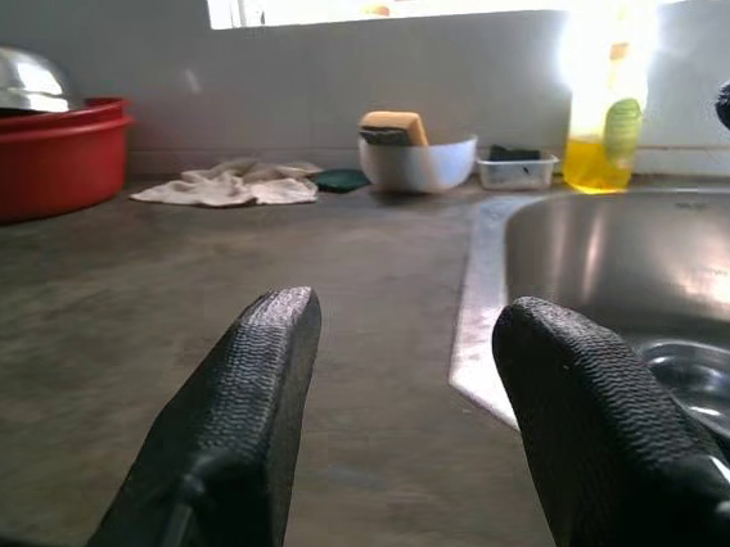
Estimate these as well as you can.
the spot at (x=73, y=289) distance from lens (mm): 372
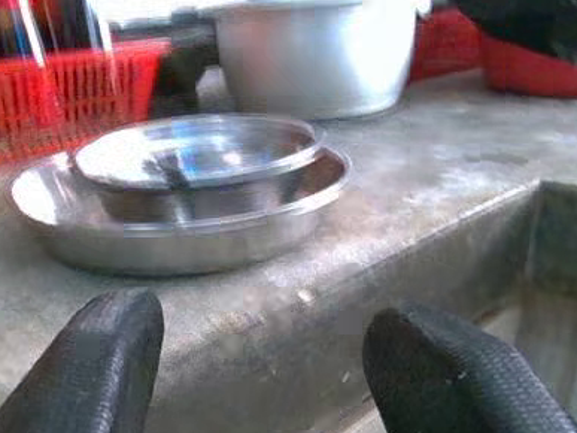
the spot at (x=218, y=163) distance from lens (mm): 380
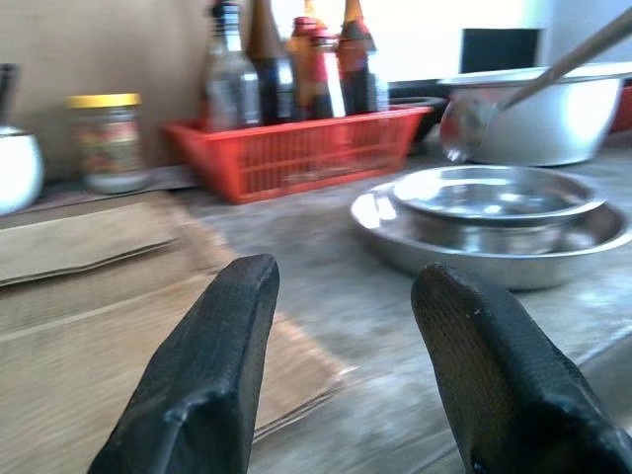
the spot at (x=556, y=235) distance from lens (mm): 249
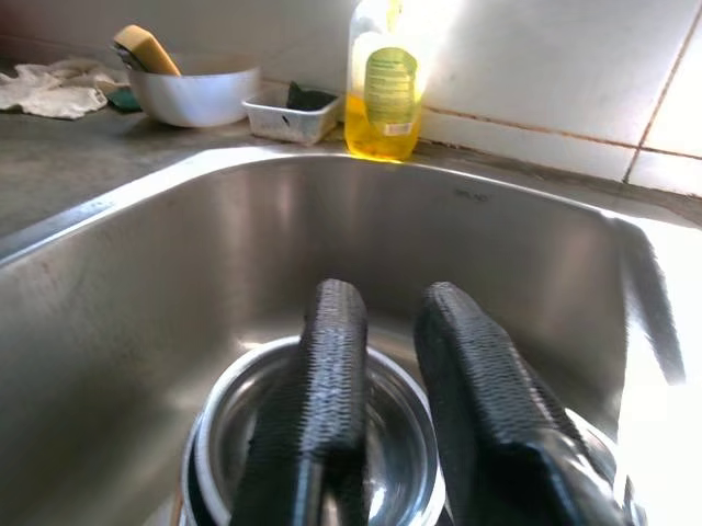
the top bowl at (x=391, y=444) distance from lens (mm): 323
